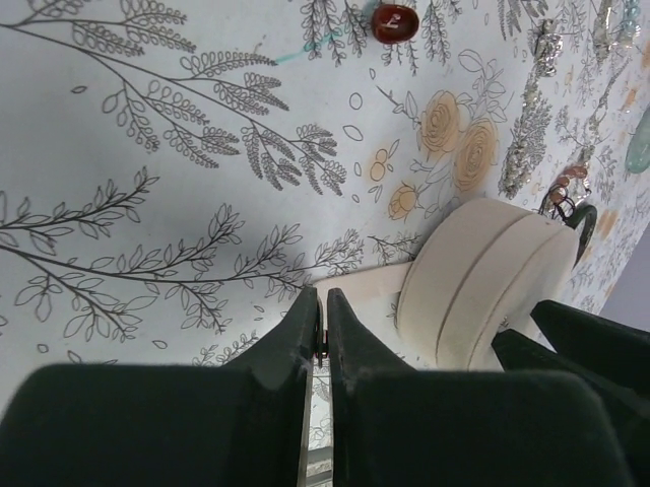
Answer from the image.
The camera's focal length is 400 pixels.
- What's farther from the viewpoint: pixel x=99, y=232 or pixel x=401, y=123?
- Pixel x=401, y=123
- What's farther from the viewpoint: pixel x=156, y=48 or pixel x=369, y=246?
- Pixel x=369, y=246
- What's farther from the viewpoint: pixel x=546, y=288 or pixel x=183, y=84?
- Pixel x=546, y=288
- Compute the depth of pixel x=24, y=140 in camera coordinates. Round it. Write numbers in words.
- Nine centimetres
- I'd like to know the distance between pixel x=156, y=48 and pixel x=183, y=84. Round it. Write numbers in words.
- One centimetre
